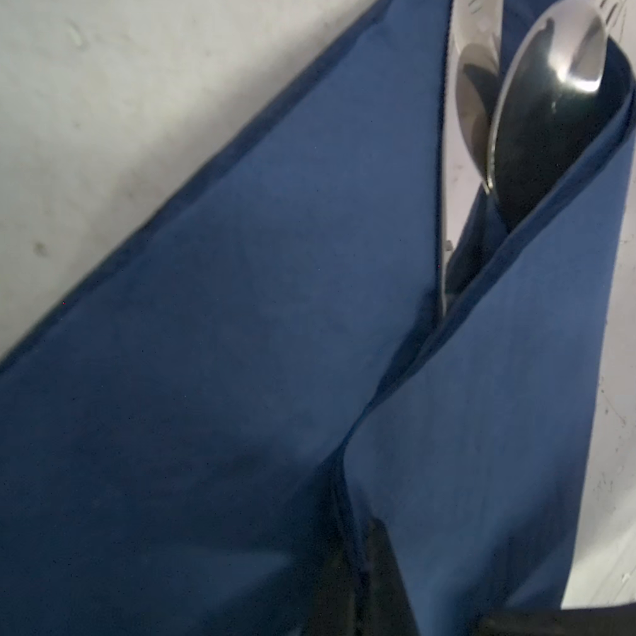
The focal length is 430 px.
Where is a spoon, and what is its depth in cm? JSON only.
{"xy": [547, 121], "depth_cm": 10.7}
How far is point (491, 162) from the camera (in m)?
0.10
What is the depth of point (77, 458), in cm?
6.3
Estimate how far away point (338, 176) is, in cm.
8.1
